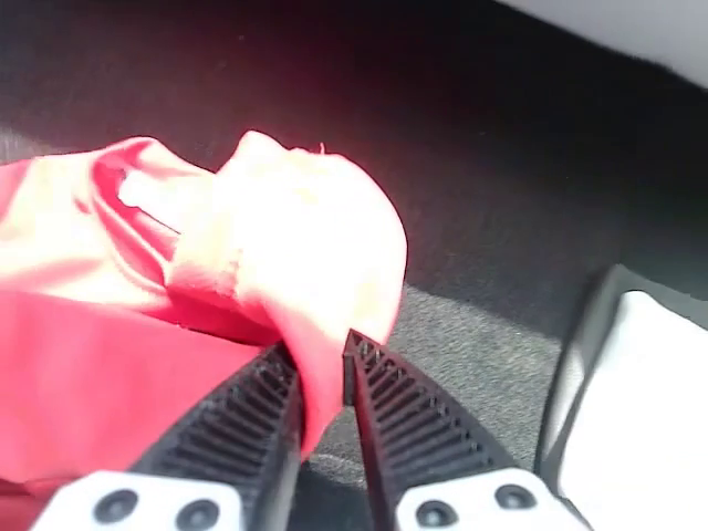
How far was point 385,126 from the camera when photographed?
283 millimetres

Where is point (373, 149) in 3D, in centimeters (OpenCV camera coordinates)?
(0.5, -6.5, 28.1)

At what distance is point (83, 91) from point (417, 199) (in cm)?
18.8

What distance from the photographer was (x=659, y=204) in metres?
0.30

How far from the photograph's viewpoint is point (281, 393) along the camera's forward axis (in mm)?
110

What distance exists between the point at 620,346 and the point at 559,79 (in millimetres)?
158

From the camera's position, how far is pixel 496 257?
0.28 meters

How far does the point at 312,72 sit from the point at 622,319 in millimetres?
216

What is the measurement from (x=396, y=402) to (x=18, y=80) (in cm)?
27.8

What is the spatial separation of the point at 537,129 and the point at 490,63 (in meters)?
0.05

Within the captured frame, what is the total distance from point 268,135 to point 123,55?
0.287 feet

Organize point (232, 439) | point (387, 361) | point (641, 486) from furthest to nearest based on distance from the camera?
point (641, 486), point (387, 361), point (232, 439)

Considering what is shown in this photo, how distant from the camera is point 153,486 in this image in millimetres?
76

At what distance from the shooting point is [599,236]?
0.29m

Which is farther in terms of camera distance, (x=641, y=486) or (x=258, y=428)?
(x=641, y=486)

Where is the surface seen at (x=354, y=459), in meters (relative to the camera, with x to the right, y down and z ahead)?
(-0.005, 0.102, 0.262)

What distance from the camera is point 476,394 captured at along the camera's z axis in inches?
10.86

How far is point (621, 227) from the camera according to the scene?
29.3 cm

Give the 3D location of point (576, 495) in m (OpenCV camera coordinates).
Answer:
(0.106, 0.114, 0.250)

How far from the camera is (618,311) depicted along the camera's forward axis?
268 millimetres

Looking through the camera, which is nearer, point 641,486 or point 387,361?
point 387,361

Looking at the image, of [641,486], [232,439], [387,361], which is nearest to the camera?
[232,439]
